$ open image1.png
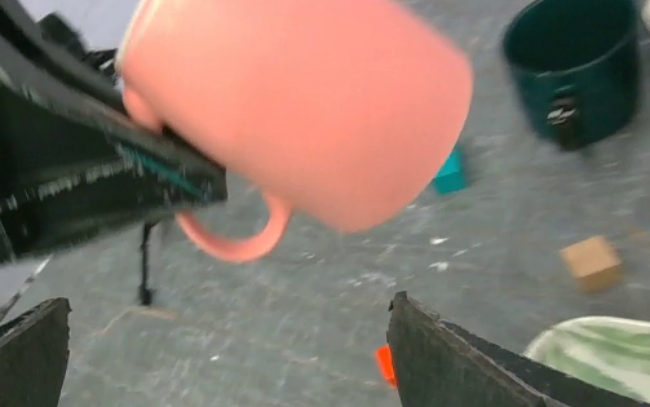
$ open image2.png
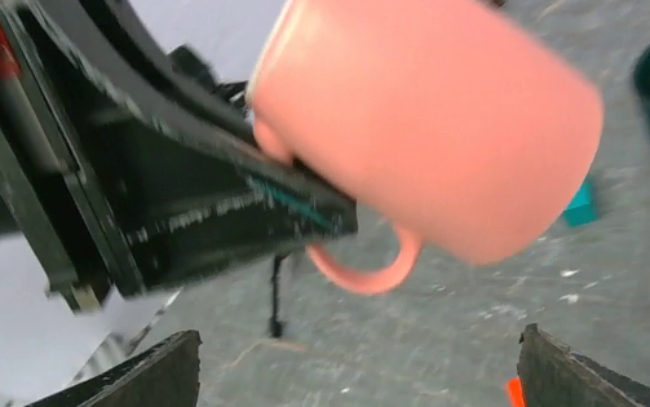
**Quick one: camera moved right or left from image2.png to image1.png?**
Right.

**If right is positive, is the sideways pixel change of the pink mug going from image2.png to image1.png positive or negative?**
Negative.

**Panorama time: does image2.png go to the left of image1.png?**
Yes.

